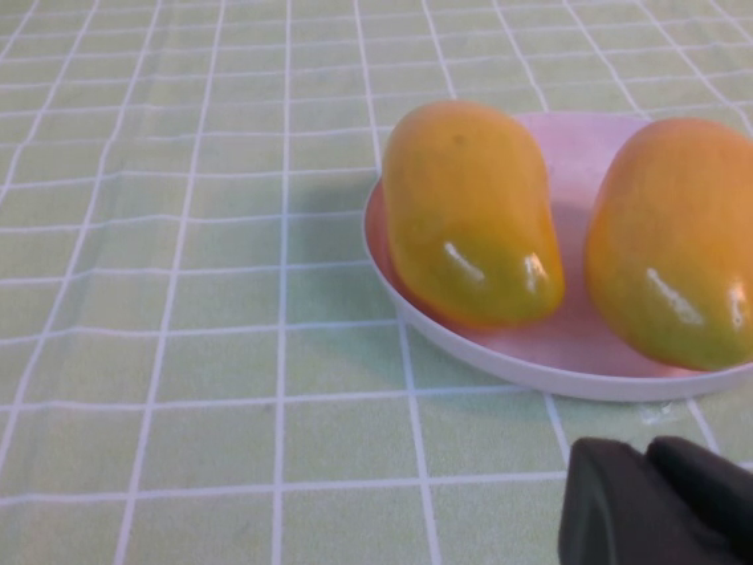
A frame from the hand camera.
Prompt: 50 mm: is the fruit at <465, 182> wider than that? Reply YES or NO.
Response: YES

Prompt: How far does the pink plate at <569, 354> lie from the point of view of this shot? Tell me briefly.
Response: About 296 mm.

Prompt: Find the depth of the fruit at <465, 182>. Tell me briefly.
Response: About 292 mm.

